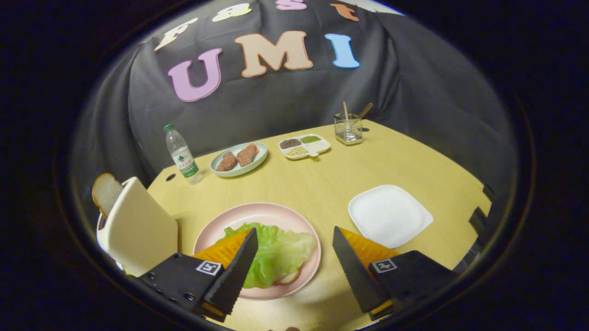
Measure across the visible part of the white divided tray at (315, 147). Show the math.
Actual size ≈ 17.2 cm
Edge pixels: (280, 150), (329, 142)
Size in the image = sqrt((329 - 280)^2 + (150 - 142)^2) = 50 px
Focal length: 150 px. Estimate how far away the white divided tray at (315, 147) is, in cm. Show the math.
Depth = focal length * actual size / size in the image = 150 * 17.2 / 50 = 51.6 cm
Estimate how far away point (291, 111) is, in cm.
73.7
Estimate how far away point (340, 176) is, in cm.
35.5
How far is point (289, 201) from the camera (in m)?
0.304
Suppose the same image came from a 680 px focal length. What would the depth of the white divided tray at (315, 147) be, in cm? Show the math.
Depth = focal length * actual size / size in the image = 680 * 17.2 / 50 = 233.9 cm
